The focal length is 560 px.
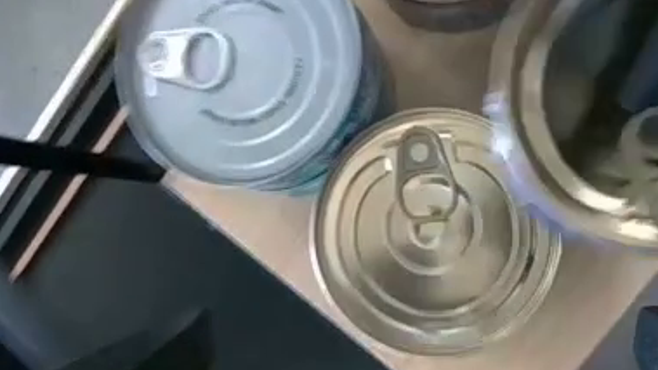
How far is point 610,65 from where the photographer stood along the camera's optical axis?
0.128m

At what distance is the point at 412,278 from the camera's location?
0.609 ft

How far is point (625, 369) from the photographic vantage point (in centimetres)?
24.8

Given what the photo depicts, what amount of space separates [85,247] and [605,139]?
0.304 meters

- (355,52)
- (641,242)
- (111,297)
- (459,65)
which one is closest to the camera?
(641,242)

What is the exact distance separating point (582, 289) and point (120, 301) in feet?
0.834

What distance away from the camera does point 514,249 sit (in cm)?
17.7

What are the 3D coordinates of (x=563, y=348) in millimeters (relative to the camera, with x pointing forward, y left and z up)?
(212, -93, -65)

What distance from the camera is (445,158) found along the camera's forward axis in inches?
7.18

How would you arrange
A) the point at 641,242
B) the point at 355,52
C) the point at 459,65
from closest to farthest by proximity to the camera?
1. the point at 641,242
2. the point at 355,52
3. the point at 459,65

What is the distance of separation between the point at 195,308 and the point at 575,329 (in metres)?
0.203

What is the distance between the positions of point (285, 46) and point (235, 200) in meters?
0.093

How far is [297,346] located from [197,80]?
0.159 m

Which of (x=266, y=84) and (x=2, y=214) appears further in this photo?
(x=2, y=214)

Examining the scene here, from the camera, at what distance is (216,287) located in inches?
12.40

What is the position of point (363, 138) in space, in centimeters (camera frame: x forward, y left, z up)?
(19.5, -1.2, 1.6)

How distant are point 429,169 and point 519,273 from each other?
0.147 ft

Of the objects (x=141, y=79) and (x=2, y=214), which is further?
(x=2, y=214)

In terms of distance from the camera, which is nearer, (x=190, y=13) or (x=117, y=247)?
(x=190, y=13)

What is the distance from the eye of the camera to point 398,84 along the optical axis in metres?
0.238

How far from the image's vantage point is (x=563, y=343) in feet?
0.697

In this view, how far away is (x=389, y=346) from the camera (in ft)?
0.609

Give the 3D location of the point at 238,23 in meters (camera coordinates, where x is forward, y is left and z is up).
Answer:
(0.197, 0.030, 0.054)
